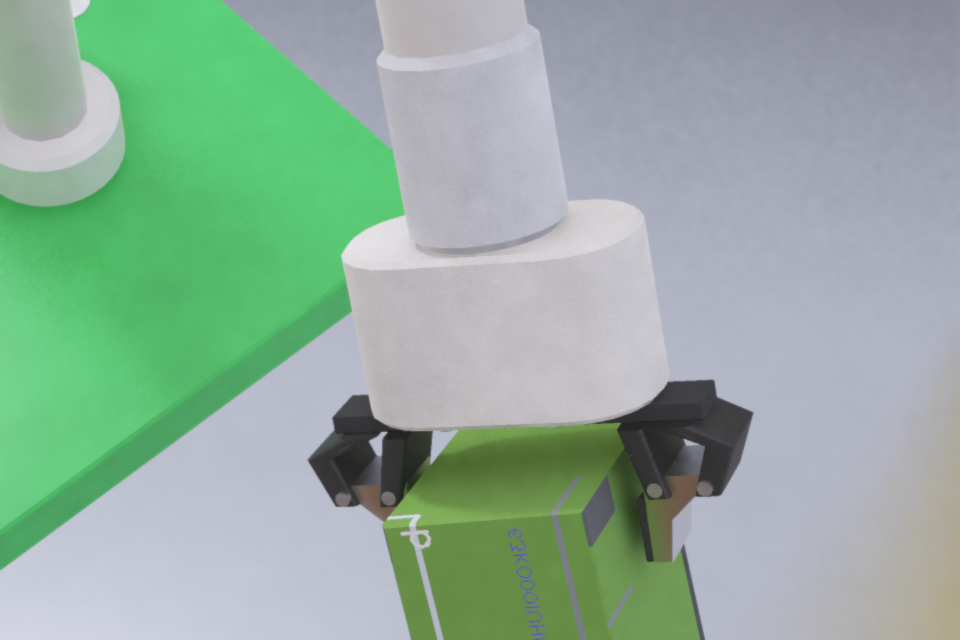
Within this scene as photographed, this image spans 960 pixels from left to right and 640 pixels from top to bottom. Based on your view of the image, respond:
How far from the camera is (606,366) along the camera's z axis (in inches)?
31.28

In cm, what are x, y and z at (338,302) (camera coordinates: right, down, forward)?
(-6.7, -0.8, 132.3)

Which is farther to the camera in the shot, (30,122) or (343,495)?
(30,122)

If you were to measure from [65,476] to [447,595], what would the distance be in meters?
0.472

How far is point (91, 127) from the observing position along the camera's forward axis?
1.322 metres

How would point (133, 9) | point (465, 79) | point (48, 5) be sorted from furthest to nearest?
point (133, 9)
point (48, 5)
point (465, 79)

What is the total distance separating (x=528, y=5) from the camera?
2618 millimetres

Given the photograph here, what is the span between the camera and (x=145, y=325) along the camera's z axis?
130.1cm

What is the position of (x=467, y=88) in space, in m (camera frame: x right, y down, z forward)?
(-0.003, -0.064, 0.776)

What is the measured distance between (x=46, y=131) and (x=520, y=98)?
571 mm

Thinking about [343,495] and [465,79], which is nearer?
[465,79]

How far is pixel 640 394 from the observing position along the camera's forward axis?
802mm

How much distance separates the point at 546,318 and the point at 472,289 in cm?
2.3

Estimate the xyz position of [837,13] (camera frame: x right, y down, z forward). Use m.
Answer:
(0.333, -0.285, 2.616)

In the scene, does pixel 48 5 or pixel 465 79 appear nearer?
pixel 465 79

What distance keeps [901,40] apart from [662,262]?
1.125ft

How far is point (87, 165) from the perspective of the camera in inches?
51.99

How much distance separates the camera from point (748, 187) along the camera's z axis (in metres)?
2.499

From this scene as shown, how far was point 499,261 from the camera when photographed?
78.9 centimetres

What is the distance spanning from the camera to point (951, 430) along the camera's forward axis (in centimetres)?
235.6

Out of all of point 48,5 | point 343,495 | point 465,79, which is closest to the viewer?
point 465,79

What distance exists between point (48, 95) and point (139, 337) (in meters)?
0.119

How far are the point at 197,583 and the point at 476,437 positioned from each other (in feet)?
4.688
